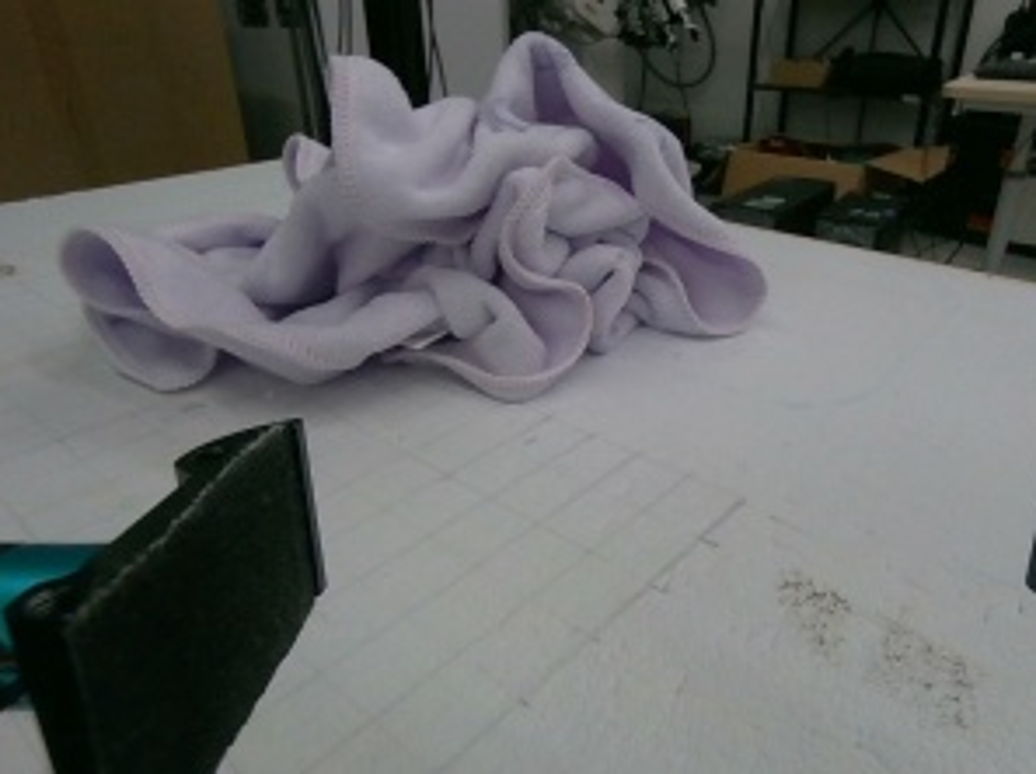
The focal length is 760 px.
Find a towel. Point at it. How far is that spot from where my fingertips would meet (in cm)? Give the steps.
Where the fingertips would meet: at (652, 461), depth ≈ 11.2 cm
Towel: at (497, 235), depth ≈ 27.4 cm
Ahead = object depth − fingertip depth = 27.4 − 11.2 = 16.2 cm
Right of the fingertips ≈ -4.3 cm
Down from the fingertips ≈ -7.2 cm
Distance = √(ahead² + right² + down²) = √(16.2² + (-4.3)² + (-7.2)²) = 18.2 cm
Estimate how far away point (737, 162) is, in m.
2.64
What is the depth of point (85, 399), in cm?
27.8
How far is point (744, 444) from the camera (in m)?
0.25
